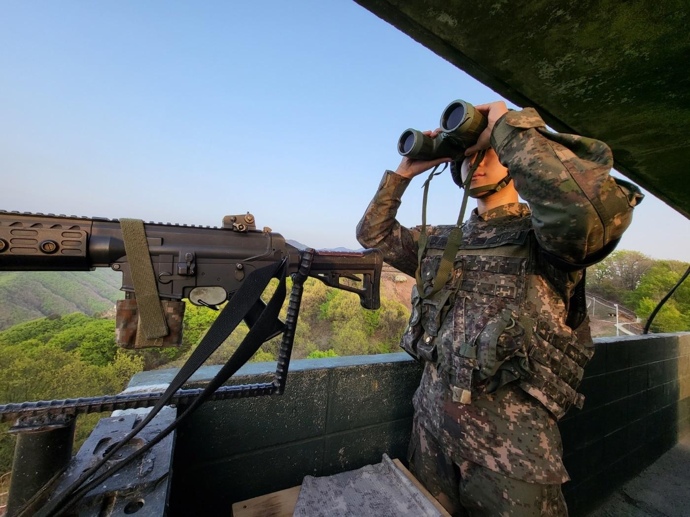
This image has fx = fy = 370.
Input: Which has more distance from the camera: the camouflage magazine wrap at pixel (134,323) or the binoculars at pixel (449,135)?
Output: binoculars
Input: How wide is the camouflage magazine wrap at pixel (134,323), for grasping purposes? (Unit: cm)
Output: 10.1
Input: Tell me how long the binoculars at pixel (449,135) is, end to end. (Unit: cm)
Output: 19.8
